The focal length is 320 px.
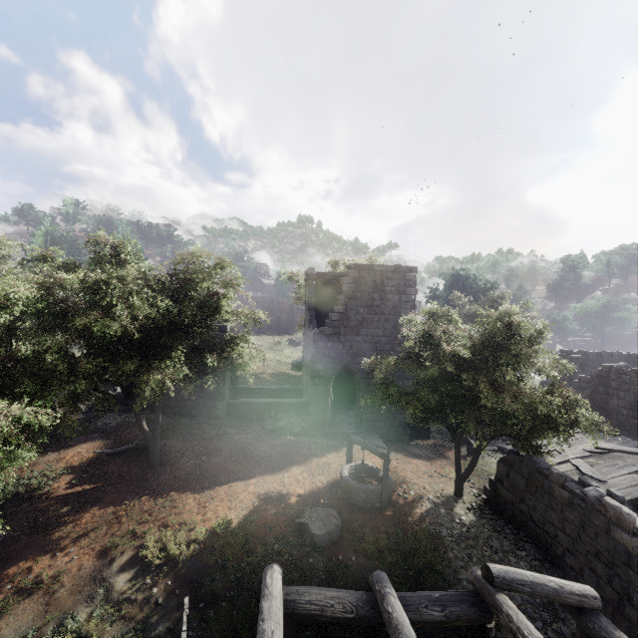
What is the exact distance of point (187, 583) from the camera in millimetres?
8078

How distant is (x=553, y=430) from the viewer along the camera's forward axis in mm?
10781

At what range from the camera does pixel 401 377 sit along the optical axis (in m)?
18.8

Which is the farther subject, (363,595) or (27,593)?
(27,593)

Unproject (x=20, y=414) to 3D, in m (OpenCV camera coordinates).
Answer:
(-5.44, 1.74, 5.82)

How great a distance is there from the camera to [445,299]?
144ft

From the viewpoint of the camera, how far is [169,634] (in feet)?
23.1

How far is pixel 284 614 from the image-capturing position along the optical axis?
634cm

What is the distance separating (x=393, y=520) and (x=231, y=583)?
5.61 metres

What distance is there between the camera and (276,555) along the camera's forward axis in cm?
911

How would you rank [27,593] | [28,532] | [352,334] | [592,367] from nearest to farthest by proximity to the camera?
1. [27,593]
2. [28,532]
3. [352,334]
4. [592,367]

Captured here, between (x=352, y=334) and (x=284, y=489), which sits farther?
(x=352, y=334)

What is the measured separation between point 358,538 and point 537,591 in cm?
508

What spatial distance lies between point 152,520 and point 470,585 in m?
9.48

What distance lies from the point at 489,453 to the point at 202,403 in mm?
17319

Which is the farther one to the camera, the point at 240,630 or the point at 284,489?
the point at 284,489

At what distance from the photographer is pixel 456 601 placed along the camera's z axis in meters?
6.66

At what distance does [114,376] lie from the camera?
9.80 m

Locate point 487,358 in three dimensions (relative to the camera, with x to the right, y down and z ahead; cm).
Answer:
(618, 144, 1166)

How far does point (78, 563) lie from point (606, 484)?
16754 mm

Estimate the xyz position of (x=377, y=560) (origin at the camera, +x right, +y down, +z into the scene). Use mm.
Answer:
(1714, 7104, 9375)

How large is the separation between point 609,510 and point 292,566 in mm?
8299

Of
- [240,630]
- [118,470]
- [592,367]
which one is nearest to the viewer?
[240,630]
